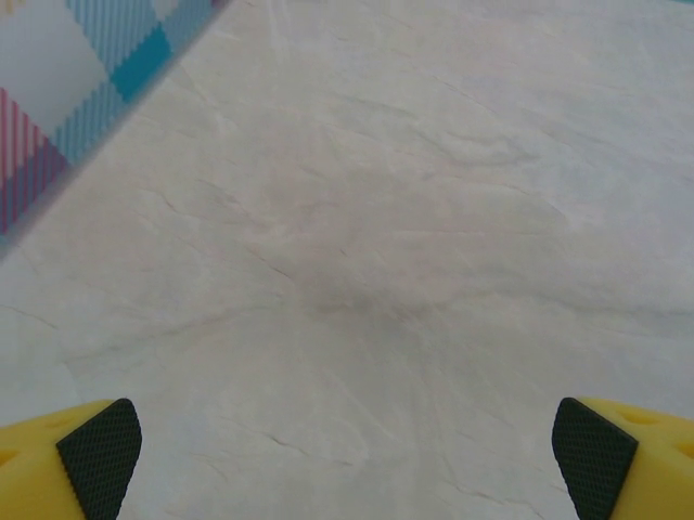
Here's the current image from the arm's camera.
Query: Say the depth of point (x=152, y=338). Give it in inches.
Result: roughly 10.5 inches
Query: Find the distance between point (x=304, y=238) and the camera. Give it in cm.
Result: roughly 29.6 centimetres
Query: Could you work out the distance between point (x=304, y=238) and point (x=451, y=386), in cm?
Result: roughly 13.5 centimetres
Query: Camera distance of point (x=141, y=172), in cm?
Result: roughly 33.2 centimetres
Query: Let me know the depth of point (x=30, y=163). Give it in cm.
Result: roughly 35.8 centimetres
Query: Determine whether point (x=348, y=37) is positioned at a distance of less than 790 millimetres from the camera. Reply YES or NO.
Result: YES
